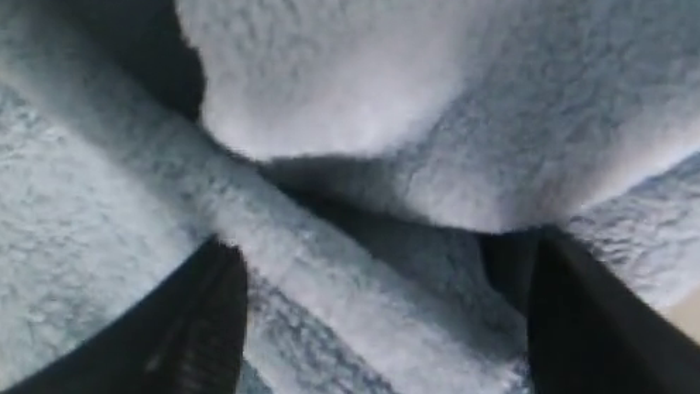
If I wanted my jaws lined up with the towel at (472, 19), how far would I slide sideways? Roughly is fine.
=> 1 centimeter to the right.
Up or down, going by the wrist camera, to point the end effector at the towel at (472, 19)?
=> Up.
